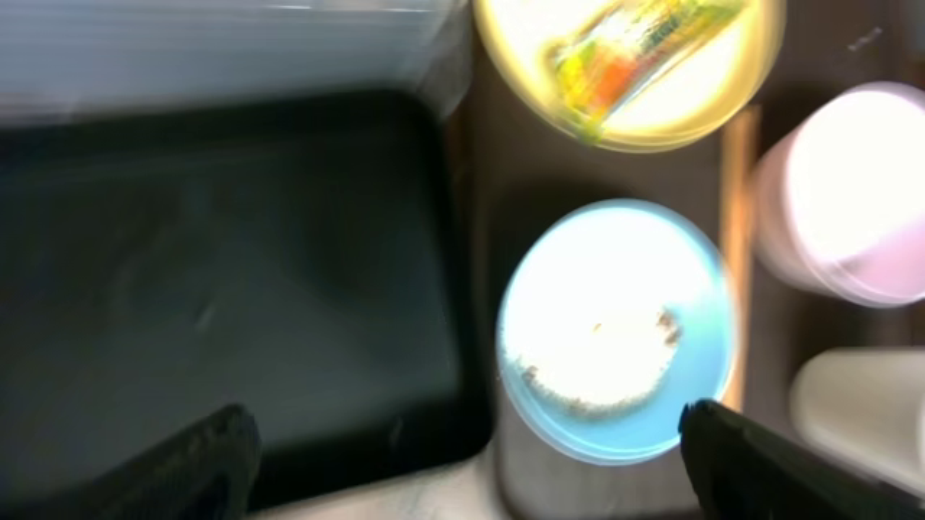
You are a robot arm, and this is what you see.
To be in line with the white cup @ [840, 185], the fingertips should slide 24.6 cm right.
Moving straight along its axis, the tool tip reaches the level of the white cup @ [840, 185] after 22.5 cm.
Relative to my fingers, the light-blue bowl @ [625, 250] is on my right.
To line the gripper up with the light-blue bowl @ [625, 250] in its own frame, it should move 9.3 cm right and 4.3 cm down.
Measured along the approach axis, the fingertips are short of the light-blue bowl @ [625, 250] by 17.8 cm.
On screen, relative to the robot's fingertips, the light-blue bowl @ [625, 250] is higher.
